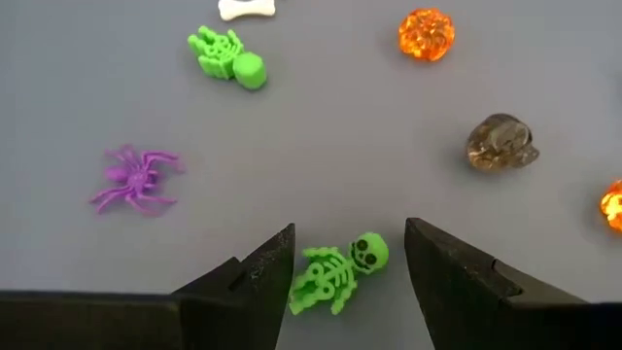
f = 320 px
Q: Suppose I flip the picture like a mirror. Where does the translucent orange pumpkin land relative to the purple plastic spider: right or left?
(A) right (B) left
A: (B) left
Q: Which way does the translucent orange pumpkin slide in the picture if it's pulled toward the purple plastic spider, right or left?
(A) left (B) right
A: (A) left
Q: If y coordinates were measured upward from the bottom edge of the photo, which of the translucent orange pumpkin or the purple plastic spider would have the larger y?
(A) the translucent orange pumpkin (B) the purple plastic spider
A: (A) the translucent orange pumpkin
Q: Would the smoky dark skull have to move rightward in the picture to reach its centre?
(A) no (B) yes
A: (A) no
